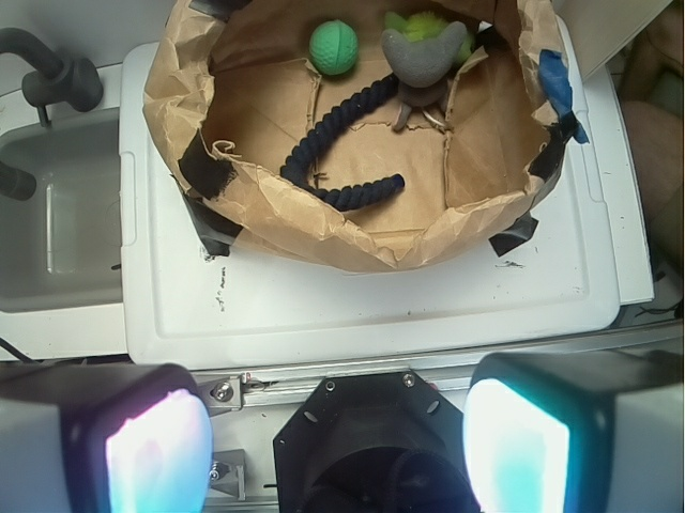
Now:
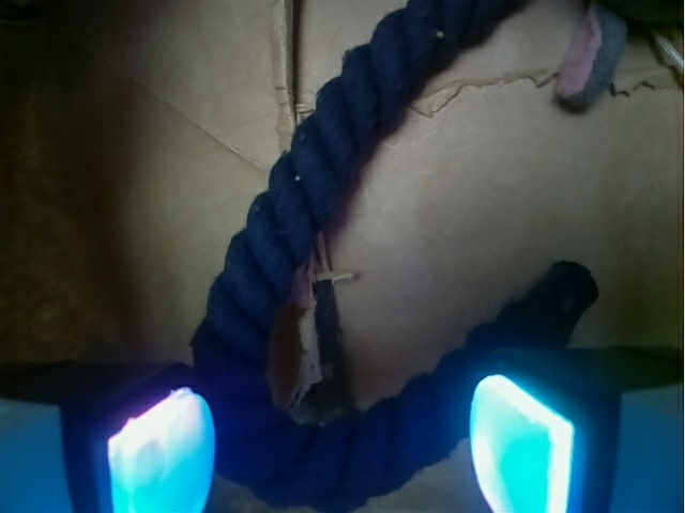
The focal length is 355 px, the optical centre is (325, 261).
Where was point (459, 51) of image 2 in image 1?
[364, 113]
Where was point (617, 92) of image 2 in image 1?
[410, 129]
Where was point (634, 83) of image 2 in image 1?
[415, 126]
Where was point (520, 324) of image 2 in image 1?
[379, 184]
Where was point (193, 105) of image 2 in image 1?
[275, 117]
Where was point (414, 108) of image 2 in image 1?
[350, 127]
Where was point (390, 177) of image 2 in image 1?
[341, 147]
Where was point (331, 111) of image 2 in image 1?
[327, 119]
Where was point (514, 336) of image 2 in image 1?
[377, 186]
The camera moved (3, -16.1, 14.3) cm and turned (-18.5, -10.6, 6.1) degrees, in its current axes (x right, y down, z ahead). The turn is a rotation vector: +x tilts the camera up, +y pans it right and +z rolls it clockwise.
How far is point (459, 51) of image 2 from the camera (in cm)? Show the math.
Same point in image 1: (364, 113)
Lens distortion: too large to triangulate
Depth by eye ≈ 8.4 cm
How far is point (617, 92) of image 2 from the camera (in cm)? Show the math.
Same point in image 1: (410, 129)
Lens distortion: too large to triangulate
Depth by eye ≈ 7.7 cm
